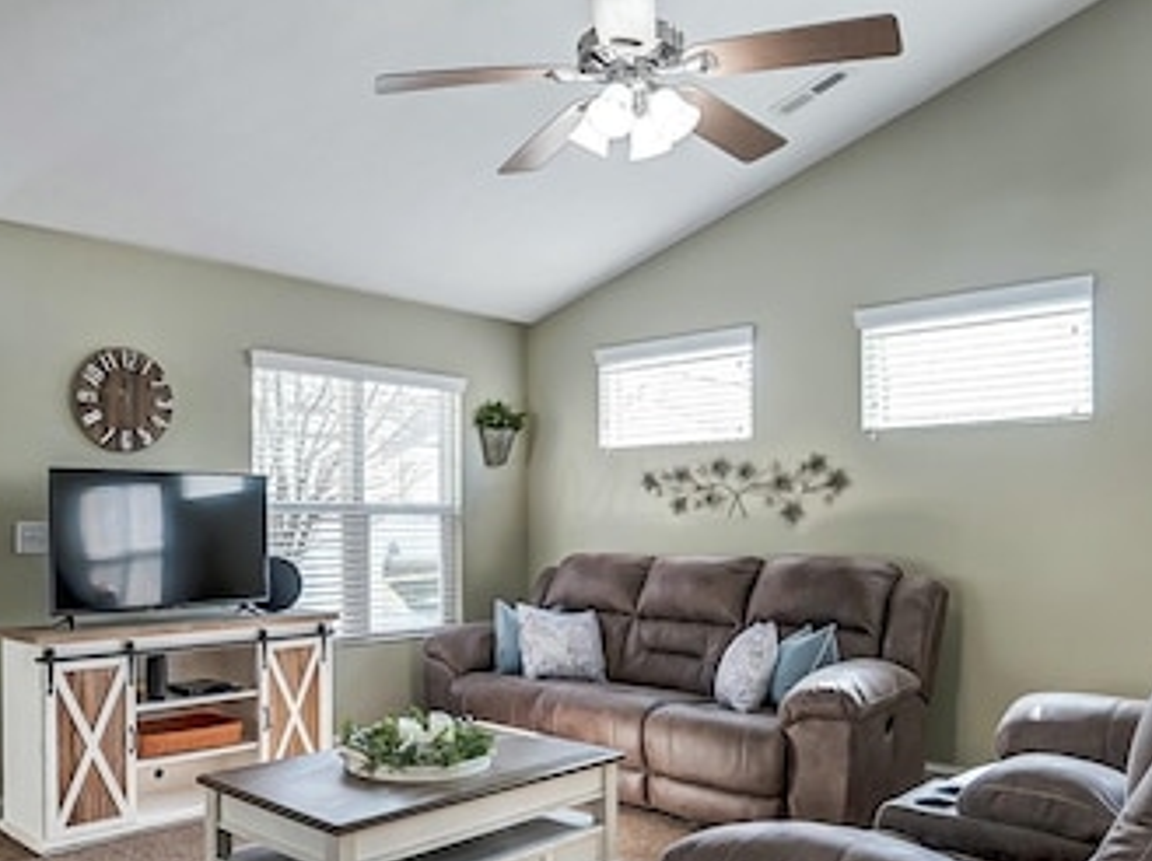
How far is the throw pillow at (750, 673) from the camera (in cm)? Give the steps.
Edge pixels: (759, 621), (736, 712)
Real size ≈ 39.5 cm
Size in pixels = √((759 − 736)² + (712 − 621)²) = 94 px
Focal length ≈ 1040 px
Distance = focal length × real size ÷ size in pixels = 1040 × 39.5 ÷ 94 = 437.0 cm
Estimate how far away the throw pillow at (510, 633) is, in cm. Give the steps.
Edge pixels: (507, 601), (508, 675)
Real size ≈ 37.2 cm
Size in pixels = √((508 − 507)² + (675 − 601)²) = 74 px
Distance = focal length × real size ÷ size in pixels = 1040 × 37.2 ÷ 74 = 522.8 cm
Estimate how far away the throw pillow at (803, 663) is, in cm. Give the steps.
Edge pixels: (769, 690), (838, 636)
Real size ≈ 36.4 cm
Size in pixels = √((838 − 769)² + (690 − 636)²) = 88 px
Distance = focal length × real size ÷ size in pixels = 1040 × 36.4 ÷ 88 = 430.2 cm
